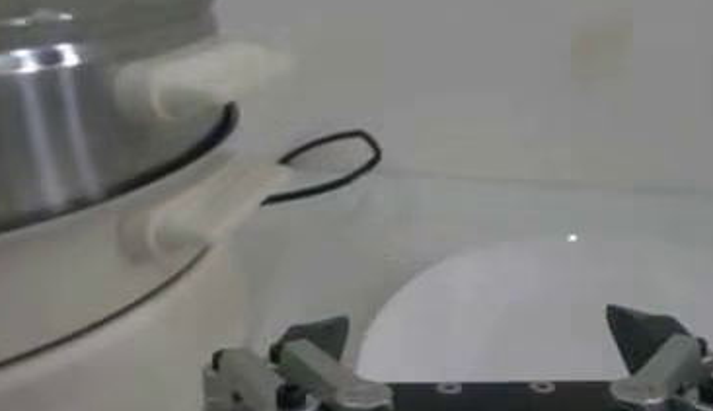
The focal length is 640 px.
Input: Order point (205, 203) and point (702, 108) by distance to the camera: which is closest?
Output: point (205, 203)
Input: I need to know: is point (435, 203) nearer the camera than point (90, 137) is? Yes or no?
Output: no
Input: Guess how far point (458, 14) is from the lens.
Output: 23.1 inches
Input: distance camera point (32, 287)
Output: 10.8 inches
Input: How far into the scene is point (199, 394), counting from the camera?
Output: 14.5 inches
